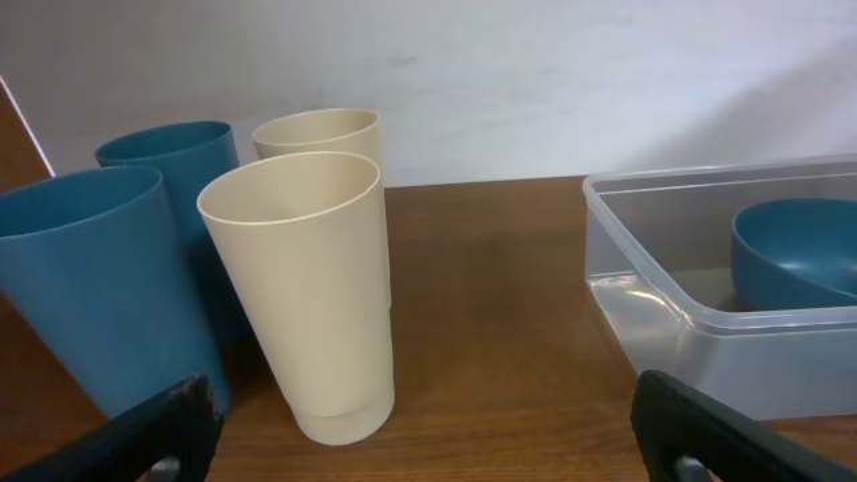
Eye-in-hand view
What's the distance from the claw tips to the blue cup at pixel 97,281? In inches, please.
7.8 inches.
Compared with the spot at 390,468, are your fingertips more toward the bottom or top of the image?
Top.
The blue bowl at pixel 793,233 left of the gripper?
No.
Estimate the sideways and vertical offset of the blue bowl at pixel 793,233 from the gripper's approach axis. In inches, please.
12.1 inches to the right, 3.2 inches down.
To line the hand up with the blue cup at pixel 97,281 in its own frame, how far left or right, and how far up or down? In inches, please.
6.4 inches to the left, 1.5 inches down.
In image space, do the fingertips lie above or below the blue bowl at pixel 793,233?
Below.
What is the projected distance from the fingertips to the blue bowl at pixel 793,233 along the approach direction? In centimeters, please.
25.9 centimeters.
